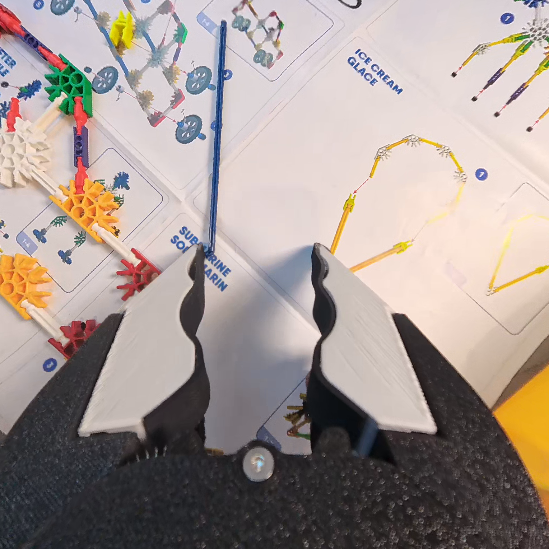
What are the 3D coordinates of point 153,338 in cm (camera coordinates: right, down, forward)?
(-3.5, 1.8, 8.1)

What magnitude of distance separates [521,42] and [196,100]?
0.606 feet

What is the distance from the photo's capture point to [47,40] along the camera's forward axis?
0.17 metres

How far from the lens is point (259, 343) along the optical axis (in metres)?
0.15

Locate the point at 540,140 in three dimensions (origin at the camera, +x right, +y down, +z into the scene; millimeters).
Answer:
(142, -72, 164)

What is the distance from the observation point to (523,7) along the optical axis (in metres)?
0.17

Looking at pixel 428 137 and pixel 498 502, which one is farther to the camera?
pixel 428 137

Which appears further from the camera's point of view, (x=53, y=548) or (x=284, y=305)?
(x=284, y=305)

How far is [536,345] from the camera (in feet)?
0.50

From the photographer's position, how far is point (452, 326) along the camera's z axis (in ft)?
0.50

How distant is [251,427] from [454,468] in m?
0.11

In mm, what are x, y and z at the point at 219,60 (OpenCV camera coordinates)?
(-33, -122, 165)

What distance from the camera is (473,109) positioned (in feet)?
0.54

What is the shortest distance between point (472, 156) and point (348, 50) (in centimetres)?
9.2

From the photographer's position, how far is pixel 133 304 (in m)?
0.09

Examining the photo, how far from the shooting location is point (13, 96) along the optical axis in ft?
0.53

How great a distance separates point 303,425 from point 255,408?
0.03 metres

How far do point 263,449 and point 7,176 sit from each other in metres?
0.19

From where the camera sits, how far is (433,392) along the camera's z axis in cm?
7.0

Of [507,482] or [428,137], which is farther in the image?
[428,137]

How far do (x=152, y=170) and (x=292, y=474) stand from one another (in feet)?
0.53
